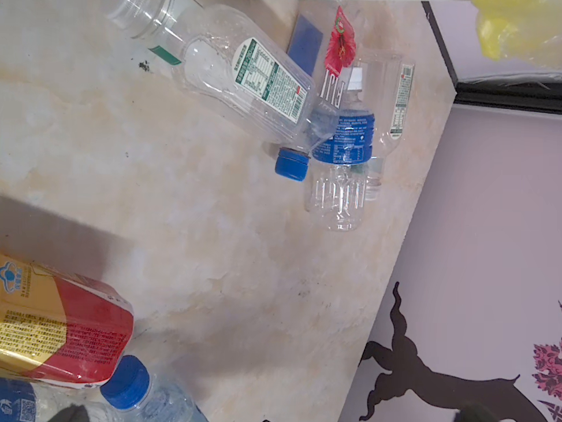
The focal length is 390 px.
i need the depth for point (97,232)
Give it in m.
Roughly 0.272 m

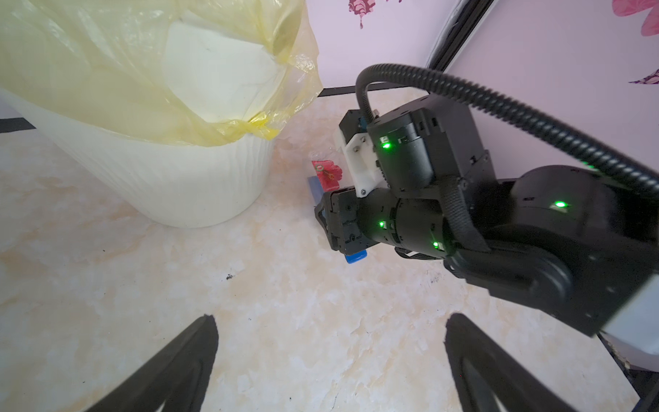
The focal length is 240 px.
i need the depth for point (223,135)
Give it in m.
Roughly 0.186 m

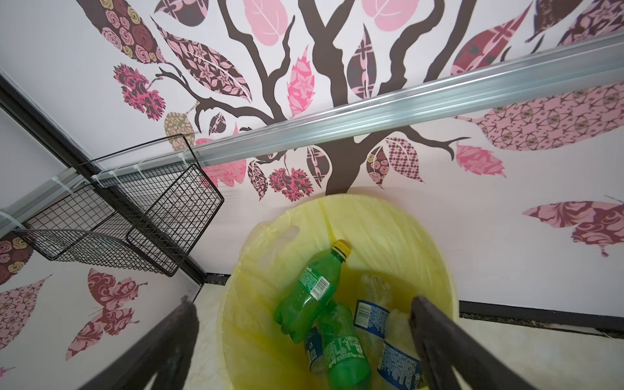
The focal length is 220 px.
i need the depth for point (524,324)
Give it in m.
Roughly 0.391 m

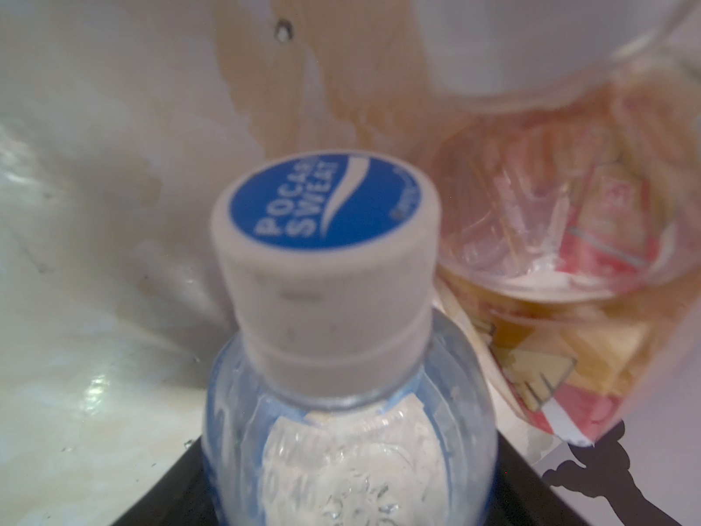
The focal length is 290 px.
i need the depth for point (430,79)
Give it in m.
Roughly 0.070 m

